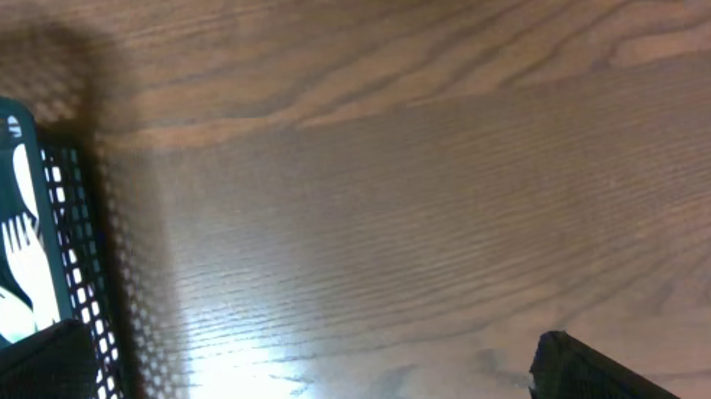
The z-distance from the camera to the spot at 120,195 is 31.2 centimetres.
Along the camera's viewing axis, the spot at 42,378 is 7.5 centimetres out.
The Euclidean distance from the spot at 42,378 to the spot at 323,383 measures 27.9 centimetres.
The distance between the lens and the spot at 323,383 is 33.4 centimetres.
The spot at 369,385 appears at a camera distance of 33.7 centimetres.
